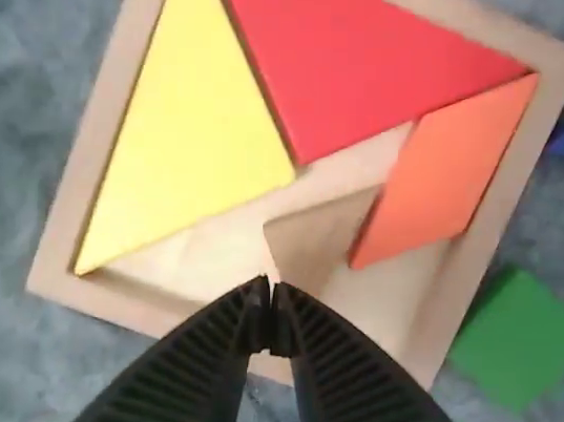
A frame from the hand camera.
depth reading for the green square located at <518, 338> (cm) ... 14
the spot at <155, 67> to the red triangle located at <350, 48> dist (cm) ... 5
est. distance the green square located at <518, 338> to the yellow triangle located at <187, 139> (cm) ... 11
the red triangle located at <350, 48> observed depth (cm) ... 13
